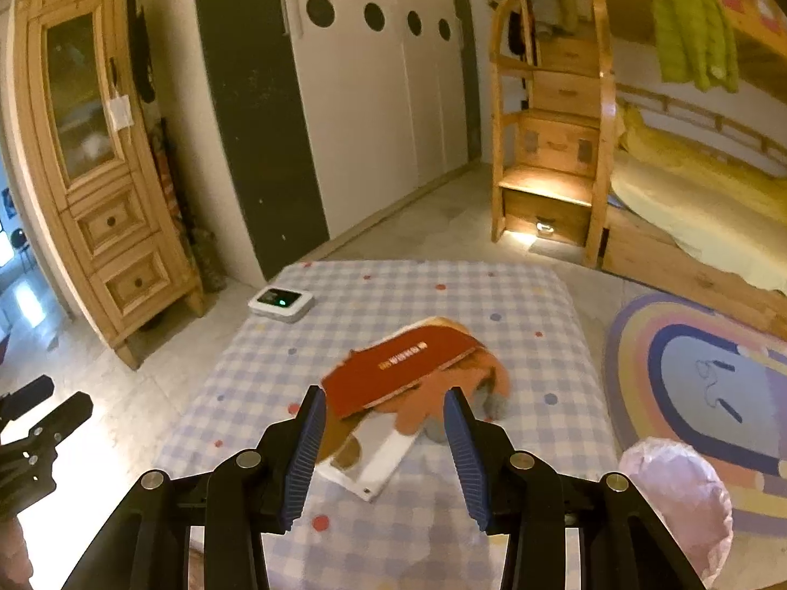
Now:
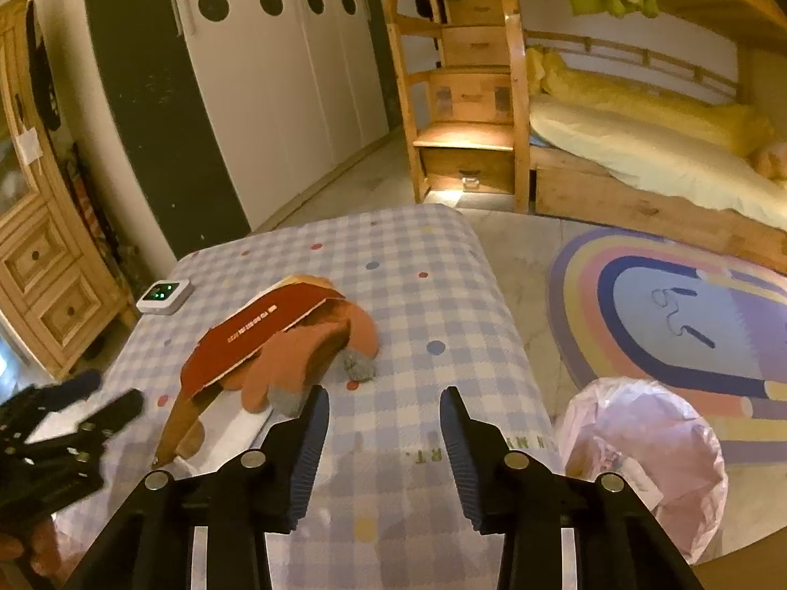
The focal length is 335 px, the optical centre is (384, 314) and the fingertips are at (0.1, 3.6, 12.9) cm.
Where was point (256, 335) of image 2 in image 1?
[409, 367]
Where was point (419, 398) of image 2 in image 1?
[540, 438]
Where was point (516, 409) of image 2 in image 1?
[604, 454]
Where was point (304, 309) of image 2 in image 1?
[455, 352]
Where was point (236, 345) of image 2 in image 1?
[390, 373]
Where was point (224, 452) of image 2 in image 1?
[379, 468]
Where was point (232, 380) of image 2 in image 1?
[387, 404]
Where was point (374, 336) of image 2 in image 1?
[508, 383]
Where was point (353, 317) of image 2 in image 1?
[495, 366]
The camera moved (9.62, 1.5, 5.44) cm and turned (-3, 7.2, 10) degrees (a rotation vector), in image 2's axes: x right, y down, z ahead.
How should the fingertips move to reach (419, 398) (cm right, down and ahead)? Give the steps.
Same point in image 1: (540, 438)
Lens distortion: too large to triangulate
Estimated depth ~ 22.7 cm
Right of the camera ~ 2.5 cm
Down from the camera ~ 5.9 cm
Offset = (right, down, depth) - fingertips = (2.5, 5.9, 22.7) - (0.1, 3.6, 12.9) = (2.4, 2.3, 9.8) cm
Between the fingers? no
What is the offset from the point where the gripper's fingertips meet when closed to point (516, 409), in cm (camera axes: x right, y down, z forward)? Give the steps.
Same point in image 1: (604, 454)
Lens distortion: too large to triangulate
Estimated depth ~ 21.2 cm
Right of the camera ~ 9.1 cm
Down from the camera ~ 6.6 cm
Offset = (right, down, depth) - fingertips = (9.1, 6.6, 21.2) - (0.1, 3.6, 12.9) = (9.0, 3.0, 8.3) cm
Between the fingers? no
